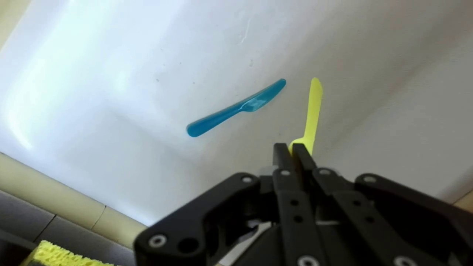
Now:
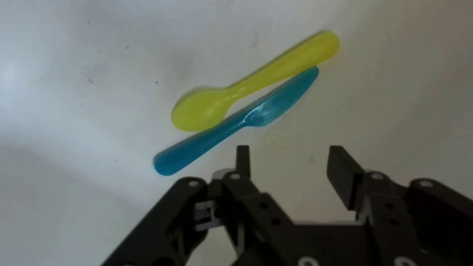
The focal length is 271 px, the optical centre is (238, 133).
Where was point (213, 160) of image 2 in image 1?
[221, 130]
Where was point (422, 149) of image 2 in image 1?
[347, 132]
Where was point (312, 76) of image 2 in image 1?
[282, 84]
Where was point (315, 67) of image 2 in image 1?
[283, 79]
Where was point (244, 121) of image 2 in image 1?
[241, 108]
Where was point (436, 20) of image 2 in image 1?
[354, 57]
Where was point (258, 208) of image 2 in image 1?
on the gripper
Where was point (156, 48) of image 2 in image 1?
[195, 64]
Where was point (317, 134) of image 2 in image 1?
[284, 118]
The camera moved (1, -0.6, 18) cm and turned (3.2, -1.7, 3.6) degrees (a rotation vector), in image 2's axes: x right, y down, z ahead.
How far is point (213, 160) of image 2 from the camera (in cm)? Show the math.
Match in image 1: (221, 130)
Lens distortion: small
Without the rotation = (221, 130) rotated by (-3.2, 1.7, -3.6) degrees = (229, 146)
Disparity in x = 229 − 213 = 16 px
Pixels from centre = 229 − 238 = -9 px
Depth = (focal length × move right − pixels from centre × move ahead) ÷ disparity = (271 × 1 − (-9) × 18) ÷ 16 = (271 − (-162)) ÷ 16 = 433 ÷ 16 = 27.1 cm
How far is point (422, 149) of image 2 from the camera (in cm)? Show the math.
Match in image 1: (347, 132)
Lens distortion: small
Without the rotation = (347, 132) rotated by (-3.2, 1.7, -3.6) degrees = (357, 140)
Disparity in x = 357 − 422 = -65 px
Pixels from centre = 357 − 238 = 119 px
Depth = (focal length × move right − pixels from centre × move ahead) ÷ disparity = (271 × 1 − 119 × 18) ÷ (-65) = (271 − 2142) ÷ (-65) = -1871 ÷ (-65) = 28.8 cm
